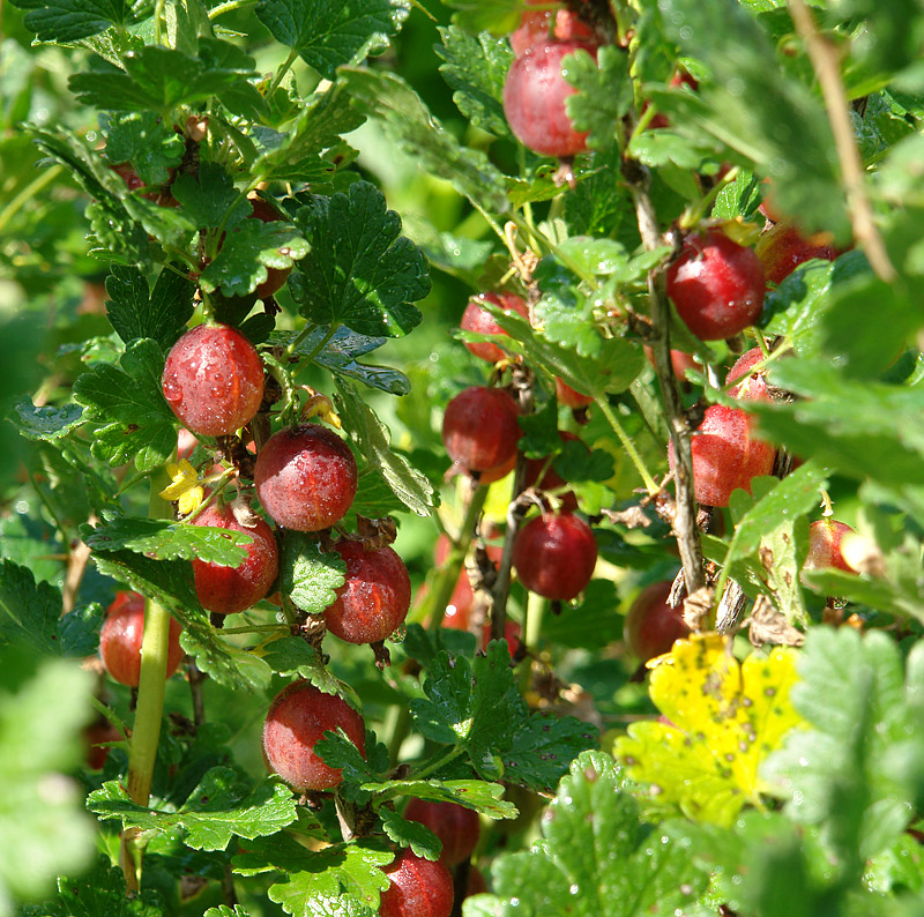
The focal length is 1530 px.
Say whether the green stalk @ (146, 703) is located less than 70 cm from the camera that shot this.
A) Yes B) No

A

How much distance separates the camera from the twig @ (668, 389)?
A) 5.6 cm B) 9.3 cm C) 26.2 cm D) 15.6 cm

C

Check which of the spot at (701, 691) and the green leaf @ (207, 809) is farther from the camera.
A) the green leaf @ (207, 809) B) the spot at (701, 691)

A

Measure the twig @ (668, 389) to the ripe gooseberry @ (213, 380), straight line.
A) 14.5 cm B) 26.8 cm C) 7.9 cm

C

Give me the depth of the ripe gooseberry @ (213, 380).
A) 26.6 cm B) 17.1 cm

A

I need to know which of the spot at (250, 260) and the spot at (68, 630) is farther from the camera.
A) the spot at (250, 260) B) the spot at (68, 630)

B

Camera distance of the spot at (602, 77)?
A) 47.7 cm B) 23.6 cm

B

